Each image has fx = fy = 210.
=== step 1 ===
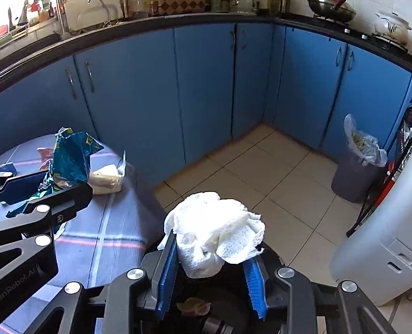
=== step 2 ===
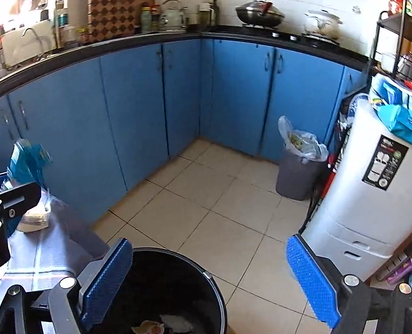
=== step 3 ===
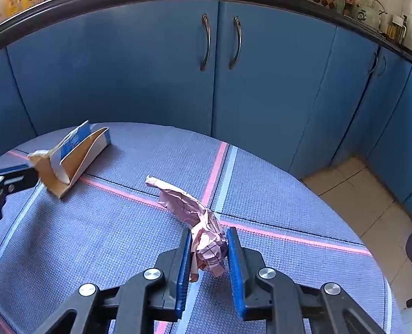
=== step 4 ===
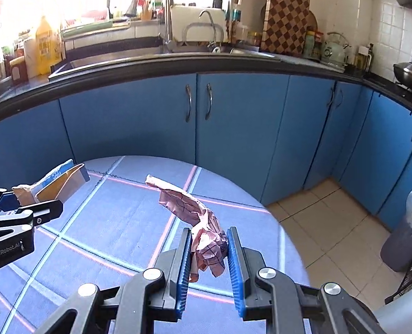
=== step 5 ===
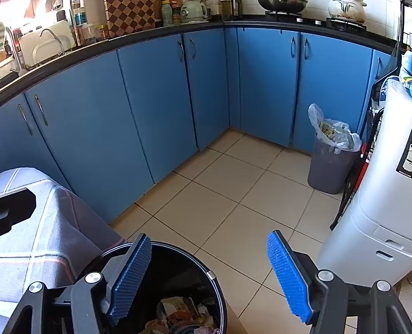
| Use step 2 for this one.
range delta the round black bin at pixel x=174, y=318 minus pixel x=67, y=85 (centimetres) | -20.7 |
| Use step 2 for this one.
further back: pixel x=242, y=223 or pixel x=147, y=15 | pixel x=147, y=15 |
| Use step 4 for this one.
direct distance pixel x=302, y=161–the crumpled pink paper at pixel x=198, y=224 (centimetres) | 108.4 |
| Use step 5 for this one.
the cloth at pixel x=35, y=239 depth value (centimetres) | 21.0 |
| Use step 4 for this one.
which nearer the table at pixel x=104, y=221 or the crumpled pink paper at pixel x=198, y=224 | crumpled pink paper |
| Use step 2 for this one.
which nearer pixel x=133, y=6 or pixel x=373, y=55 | pixel x=373, y=55 |
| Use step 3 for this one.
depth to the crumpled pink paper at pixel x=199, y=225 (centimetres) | 11.6 |
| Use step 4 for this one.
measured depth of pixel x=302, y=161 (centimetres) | 106.5 |
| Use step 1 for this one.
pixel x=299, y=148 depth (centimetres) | 131.4 |
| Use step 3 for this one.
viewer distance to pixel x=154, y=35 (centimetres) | 30.0 |
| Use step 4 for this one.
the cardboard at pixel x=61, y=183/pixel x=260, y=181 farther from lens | pixel x=260, y=181 |
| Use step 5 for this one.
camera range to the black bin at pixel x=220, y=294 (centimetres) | 21.3 |
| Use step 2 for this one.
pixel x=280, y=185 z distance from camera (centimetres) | 114.5 |
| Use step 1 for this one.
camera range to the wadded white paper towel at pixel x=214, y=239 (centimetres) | 10.4 |
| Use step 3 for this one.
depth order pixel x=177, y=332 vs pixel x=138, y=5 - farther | pixel x=138, y=5 |
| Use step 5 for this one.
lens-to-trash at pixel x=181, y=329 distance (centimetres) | 32.8 |
